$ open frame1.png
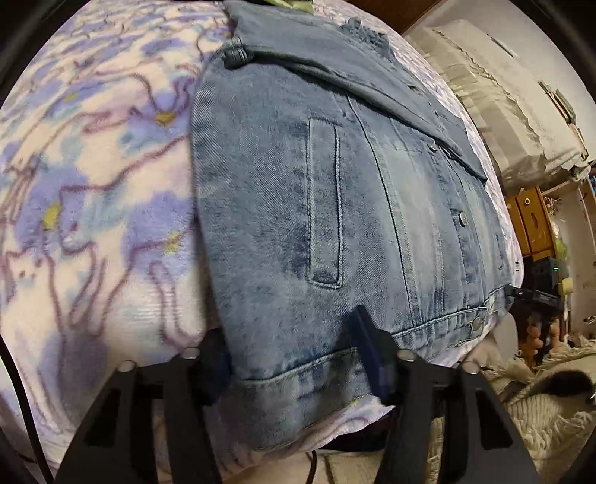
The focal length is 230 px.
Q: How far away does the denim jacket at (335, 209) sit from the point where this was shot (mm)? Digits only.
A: 134
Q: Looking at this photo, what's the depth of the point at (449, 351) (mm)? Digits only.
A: 188
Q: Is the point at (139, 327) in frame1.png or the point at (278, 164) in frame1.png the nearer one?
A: point at (139, 327) in frame1.png
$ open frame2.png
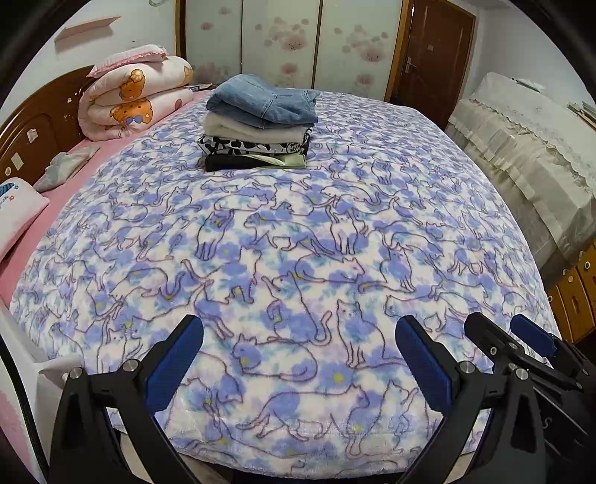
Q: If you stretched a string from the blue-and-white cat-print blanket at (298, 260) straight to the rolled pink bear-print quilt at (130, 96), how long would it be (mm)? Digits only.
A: 1099
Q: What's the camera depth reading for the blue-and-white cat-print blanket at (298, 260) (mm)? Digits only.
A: 364
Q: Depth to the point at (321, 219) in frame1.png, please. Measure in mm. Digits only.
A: 126
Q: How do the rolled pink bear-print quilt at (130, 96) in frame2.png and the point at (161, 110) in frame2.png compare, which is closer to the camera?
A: rolled pink bear-print quilt at (130, 96) in frame2.png
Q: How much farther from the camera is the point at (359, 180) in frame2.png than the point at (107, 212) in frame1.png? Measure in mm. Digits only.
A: 448
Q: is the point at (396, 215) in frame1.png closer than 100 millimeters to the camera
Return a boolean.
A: false
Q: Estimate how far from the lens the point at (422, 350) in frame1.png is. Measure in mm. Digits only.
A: 145
